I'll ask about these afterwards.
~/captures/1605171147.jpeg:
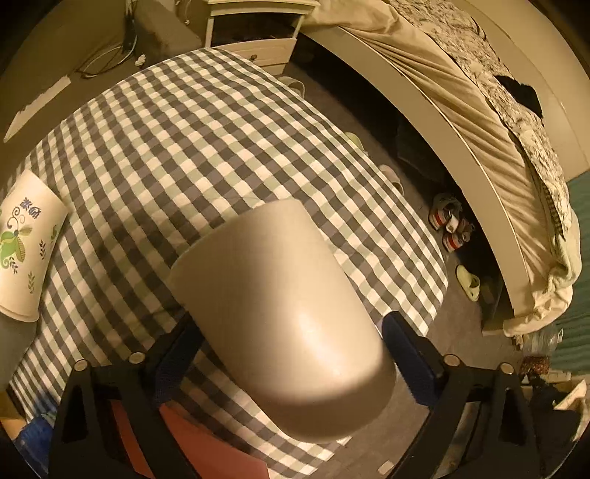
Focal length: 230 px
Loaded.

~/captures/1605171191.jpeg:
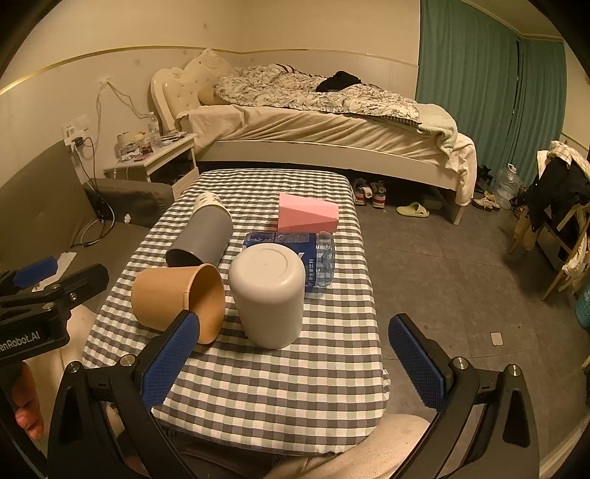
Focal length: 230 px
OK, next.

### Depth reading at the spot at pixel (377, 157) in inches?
46.2

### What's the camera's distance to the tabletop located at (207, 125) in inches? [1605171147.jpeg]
6.0

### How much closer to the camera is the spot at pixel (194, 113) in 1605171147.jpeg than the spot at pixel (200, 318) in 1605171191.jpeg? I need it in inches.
4.0

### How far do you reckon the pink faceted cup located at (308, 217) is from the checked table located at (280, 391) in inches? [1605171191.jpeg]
9.7

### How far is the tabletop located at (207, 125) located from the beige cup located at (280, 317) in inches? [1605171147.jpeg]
6.3

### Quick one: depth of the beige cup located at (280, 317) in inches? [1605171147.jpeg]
2.7

